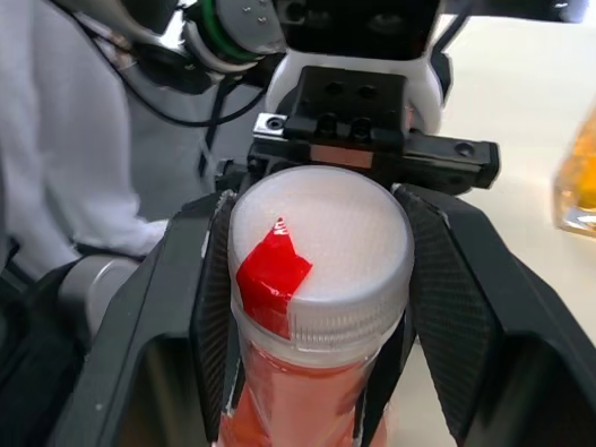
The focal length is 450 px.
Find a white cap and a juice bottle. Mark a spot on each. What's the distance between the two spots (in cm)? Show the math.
White cap: at (346, 225), depth ≈ 8.6 cm
Juice bottle: at (321, 240), depth ≈ 8.3 cm
Difference across the image ≈ 0.6 cm
Depth difference = 8.6 − 8.3 = 0.3 cm
Total distance = √(difference across the image² + depth difference²) = √(0.6² + 0.3²) = 0.7 cm
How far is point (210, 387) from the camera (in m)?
0.07
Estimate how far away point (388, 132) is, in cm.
12.5
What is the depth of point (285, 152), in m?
0.13
